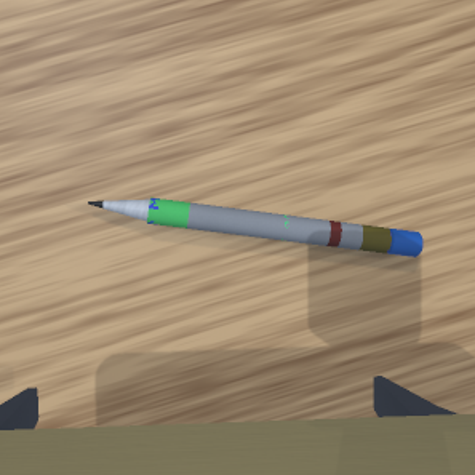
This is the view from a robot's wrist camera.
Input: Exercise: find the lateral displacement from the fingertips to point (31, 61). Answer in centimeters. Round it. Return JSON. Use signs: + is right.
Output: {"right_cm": -7}
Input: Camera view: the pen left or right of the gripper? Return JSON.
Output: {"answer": "right"}
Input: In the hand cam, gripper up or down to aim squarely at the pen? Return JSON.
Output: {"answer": "up"}
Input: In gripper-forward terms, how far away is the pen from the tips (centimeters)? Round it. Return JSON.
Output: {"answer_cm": 6}
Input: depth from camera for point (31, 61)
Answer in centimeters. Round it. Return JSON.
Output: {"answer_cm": 20}
